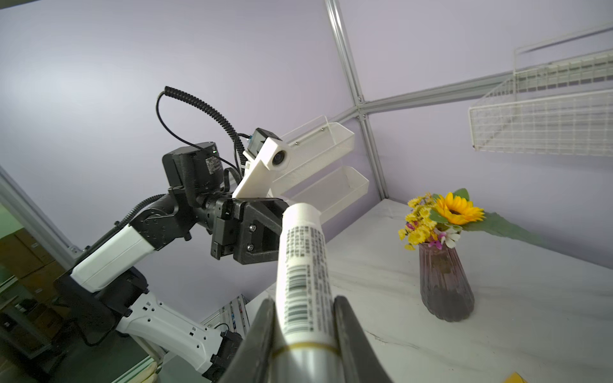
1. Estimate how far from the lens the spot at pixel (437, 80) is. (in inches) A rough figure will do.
23
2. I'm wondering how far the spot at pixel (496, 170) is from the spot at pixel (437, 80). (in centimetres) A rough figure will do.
27
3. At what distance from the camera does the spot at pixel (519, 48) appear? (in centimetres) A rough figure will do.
41
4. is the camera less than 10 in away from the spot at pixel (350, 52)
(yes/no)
No.
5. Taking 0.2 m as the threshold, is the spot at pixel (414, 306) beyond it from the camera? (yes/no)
Yes.
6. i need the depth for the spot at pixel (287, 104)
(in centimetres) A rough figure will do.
77
